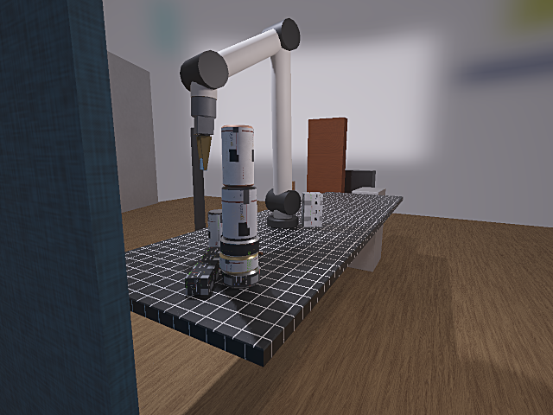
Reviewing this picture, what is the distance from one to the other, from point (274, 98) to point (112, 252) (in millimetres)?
973

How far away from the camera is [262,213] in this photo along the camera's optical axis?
1411 mm

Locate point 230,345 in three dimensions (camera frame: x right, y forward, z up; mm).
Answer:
(-72, 442, -215)

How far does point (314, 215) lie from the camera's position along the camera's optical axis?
3.734 feet

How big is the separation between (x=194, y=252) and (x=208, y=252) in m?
0.131

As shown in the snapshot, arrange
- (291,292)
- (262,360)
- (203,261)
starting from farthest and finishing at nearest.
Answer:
(203,261), (291,292), (262,360)

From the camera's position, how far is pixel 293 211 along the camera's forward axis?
1129mm

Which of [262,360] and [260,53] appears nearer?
[262,360]

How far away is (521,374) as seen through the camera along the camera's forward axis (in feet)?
3.989

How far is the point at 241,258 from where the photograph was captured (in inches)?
23.11

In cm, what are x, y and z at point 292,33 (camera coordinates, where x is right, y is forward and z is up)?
(5.7, 100.6, 61.8)

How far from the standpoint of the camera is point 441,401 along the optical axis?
1.079 meters

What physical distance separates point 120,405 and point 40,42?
0.819ft

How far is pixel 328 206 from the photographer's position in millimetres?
1653

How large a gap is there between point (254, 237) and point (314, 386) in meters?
0.874

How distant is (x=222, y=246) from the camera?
0.594m
